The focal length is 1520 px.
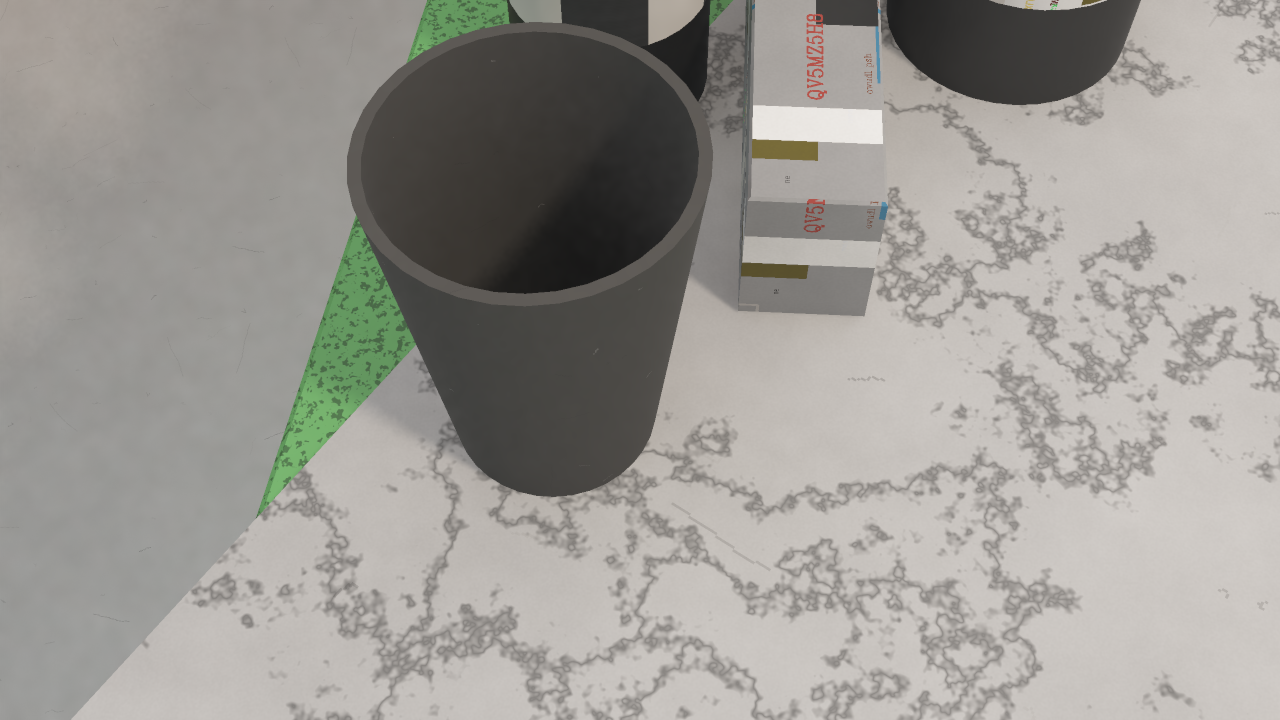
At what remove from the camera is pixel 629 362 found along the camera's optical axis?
0.34 meters

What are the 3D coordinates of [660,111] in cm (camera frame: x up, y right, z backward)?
(5.6, 0.5, -33.9)

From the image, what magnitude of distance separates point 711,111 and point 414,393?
13.0 centimetres

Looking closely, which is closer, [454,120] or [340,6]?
[454,120]

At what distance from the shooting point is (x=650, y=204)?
14.30 inches

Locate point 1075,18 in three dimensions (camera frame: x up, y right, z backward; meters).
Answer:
(0.098, 0.125, -0.436)

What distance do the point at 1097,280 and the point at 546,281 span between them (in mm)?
157

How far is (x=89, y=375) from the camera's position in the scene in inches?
46.16

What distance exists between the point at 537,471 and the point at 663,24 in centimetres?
13.2

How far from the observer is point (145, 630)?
1.06 metres

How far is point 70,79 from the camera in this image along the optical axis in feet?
4.38

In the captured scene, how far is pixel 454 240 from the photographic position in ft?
1.23

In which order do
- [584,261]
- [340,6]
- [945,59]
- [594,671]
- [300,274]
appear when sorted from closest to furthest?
[594,671]
[584,261]
[945,59]
[300,274]
[340,6]

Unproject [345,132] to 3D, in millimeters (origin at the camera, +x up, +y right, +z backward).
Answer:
(195, -252, -1302)

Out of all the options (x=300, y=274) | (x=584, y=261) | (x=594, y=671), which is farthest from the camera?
(x=300, y=274)

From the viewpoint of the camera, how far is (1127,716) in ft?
1.19

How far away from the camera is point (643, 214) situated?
1.209 feet

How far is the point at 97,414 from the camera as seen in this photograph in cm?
115.4

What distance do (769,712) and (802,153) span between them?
14.0cm

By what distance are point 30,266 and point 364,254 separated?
35.16 inches

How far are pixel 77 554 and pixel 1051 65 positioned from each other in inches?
33.83

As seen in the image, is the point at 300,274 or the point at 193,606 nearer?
the point at 193,606
